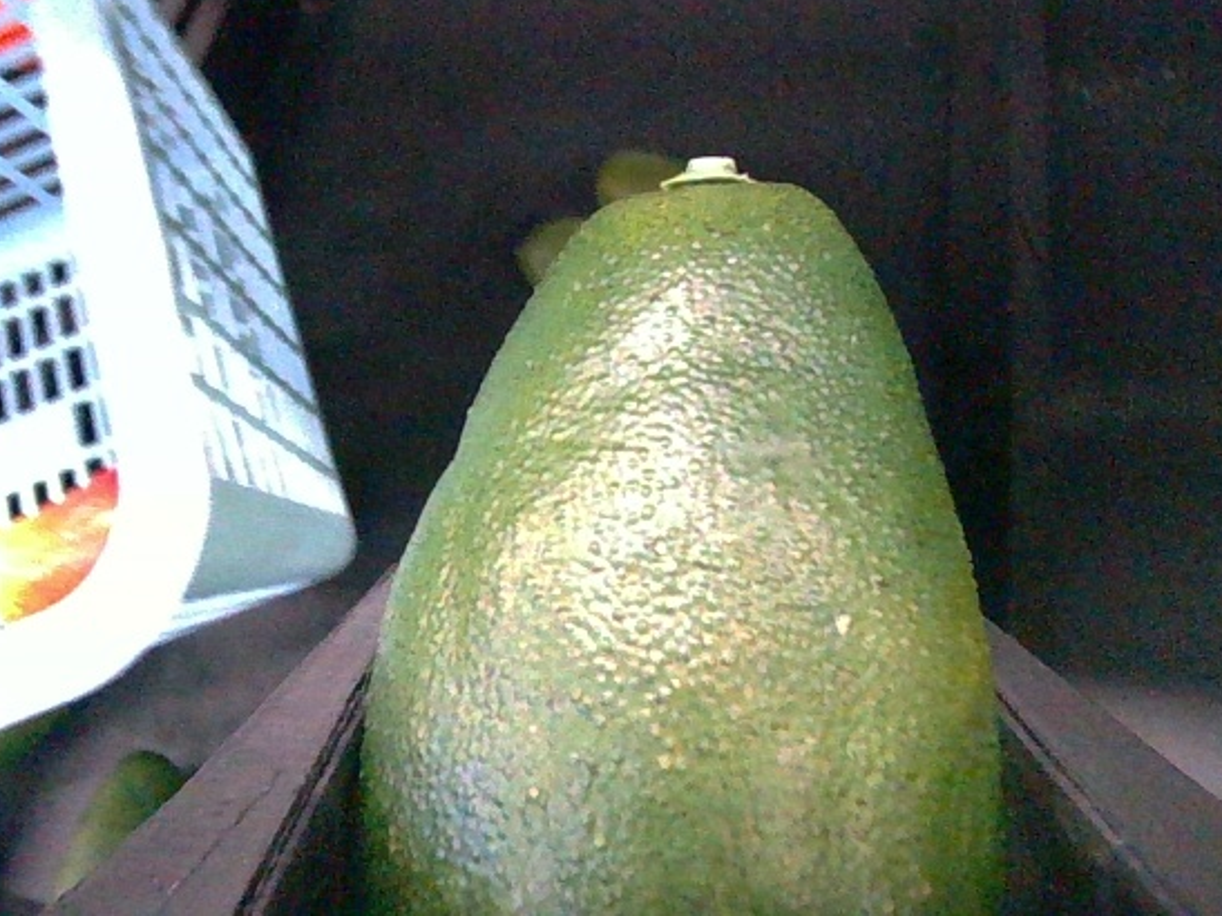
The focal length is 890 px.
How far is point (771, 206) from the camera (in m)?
0.09
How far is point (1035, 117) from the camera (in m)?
0.49
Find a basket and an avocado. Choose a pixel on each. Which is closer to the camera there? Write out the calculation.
Basket: at (72, 322), depth ≈ 42.5 cm
Avocado: at (682, 671), depth ≈ 6.1 cm
Depths: 6.1 < 42.5
Closer: avocado
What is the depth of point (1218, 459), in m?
0.41
